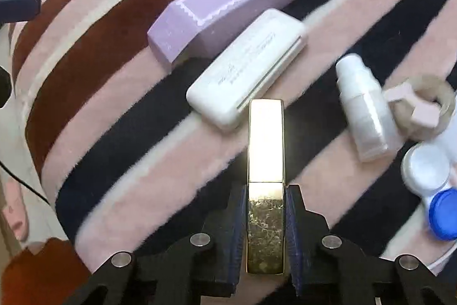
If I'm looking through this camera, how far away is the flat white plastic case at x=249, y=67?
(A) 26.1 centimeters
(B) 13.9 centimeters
B

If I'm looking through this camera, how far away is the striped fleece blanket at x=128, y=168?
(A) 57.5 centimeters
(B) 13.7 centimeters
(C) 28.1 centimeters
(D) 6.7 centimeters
B

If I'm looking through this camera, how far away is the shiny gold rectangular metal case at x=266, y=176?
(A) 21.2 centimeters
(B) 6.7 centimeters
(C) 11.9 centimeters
C

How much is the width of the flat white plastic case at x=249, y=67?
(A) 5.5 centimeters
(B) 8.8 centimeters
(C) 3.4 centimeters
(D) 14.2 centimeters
C

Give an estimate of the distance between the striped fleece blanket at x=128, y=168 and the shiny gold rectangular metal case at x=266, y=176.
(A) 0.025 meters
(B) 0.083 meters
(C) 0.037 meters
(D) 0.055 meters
B

